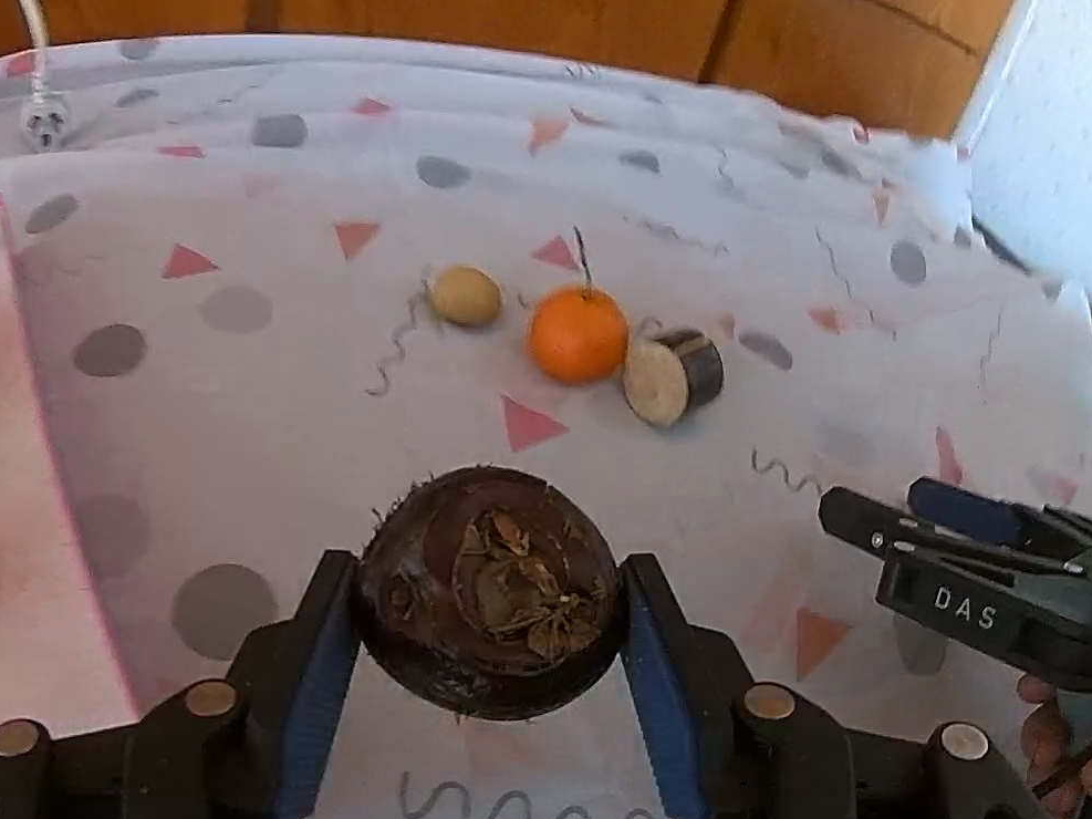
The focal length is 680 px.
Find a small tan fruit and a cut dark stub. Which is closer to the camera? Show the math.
Small tan fruit: pixel (465, 296), depth ≈ 28.5 cm
Cut dark stub: pixel (489, 605), depth ≈ 10.0 cm
Compare the depths: 10.0 < 28.5
Closer: cut dark stub
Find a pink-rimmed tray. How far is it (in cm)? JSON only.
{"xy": [16, 605], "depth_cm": 15.7}
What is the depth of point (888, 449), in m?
0.291
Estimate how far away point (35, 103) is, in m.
0.318
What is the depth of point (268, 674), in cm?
7.9
